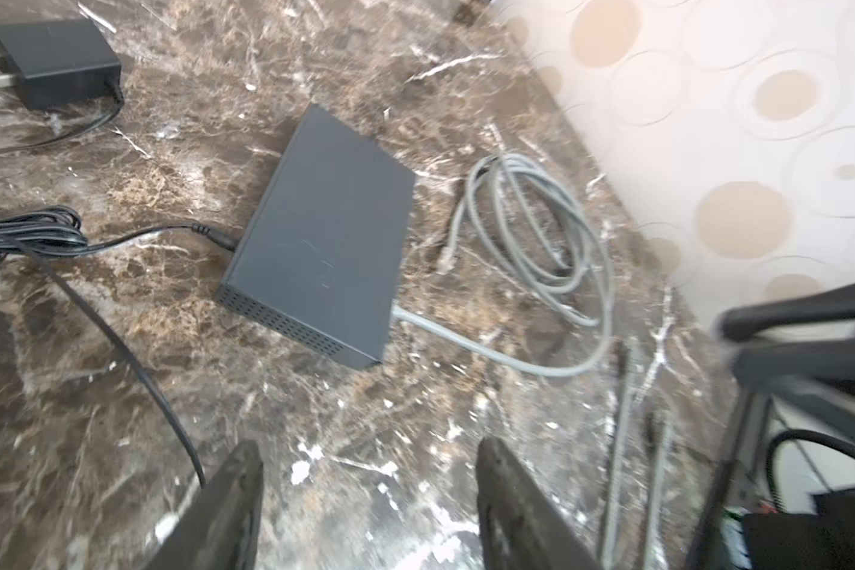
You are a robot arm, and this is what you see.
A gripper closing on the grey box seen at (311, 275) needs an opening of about 0.100 meters.
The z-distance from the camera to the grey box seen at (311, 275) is 0.240 meters.
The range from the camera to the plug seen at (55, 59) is 0.214 meters.
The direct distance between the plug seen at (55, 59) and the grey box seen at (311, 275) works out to 0.173 meters.
